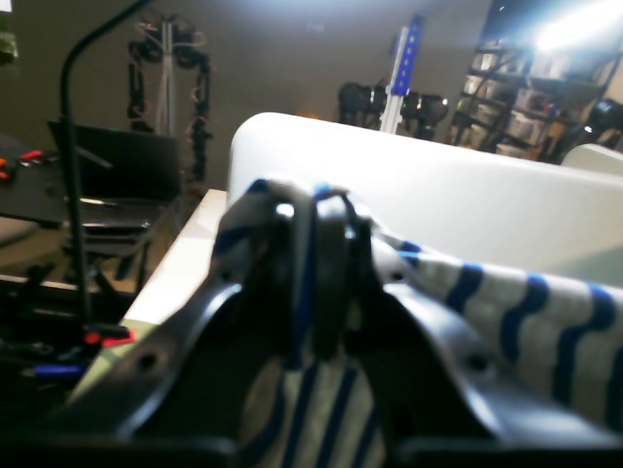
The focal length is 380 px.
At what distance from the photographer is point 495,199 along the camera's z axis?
2.017ft

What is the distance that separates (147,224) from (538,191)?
844mm

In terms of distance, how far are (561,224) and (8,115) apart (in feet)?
10.895

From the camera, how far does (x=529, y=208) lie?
0.621 meters

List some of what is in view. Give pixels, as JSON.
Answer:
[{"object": "t-shirt", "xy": [557, 322]}]

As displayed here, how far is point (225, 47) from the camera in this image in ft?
7.783

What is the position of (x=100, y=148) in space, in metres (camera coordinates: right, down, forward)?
(-0.558, -0.226, 1.011)

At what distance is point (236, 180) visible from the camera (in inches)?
23.51

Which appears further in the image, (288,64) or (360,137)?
(288,64)

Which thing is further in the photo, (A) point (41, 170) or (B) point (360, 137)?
(A) point (41, 170)

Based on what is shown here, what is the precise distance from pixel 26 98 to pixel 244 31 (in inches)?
62.70

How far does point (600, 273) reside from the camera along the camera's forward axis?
2.201ft

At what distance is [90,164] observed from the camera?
3.361ft

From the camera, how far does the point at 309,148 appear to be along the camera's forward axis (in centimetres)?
57.9

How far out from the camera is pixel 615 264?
2.182 feet

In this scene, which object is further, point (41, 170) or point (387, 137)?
point (41, 170)

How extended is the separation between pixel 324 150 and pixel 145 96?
4.994ft

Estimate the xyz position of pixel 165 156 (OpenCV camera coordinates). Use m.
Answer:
(-0.397, -0.211, 1.042)
